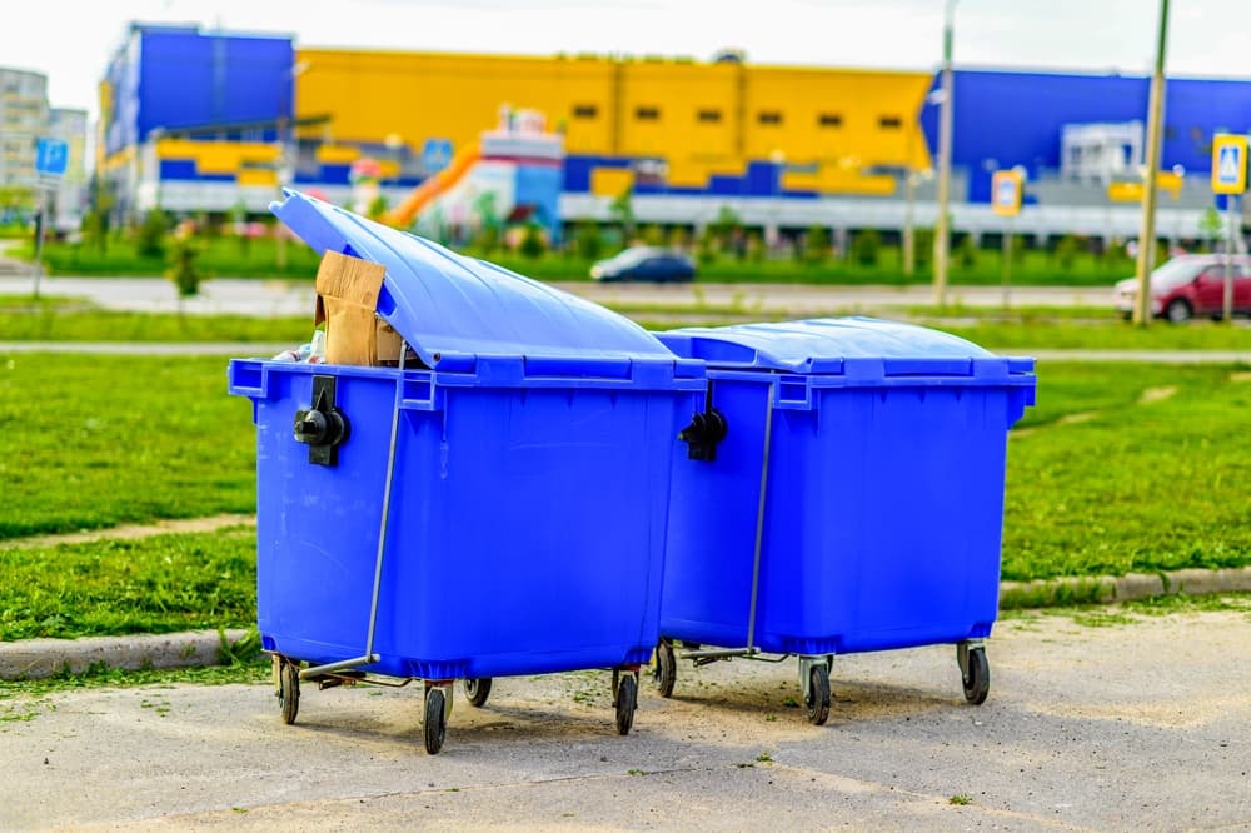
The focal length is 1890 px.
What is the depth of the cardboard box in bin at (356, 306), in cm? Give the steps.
Edge pixels: (357, 257), (357, 366)
True size ≈ 33.2 cm
Size in pixels = 366 - 257 = 109 px
Depth = focal length · true size / size in pixels = 1890 · 33.2 / 109 = 575.7 cm
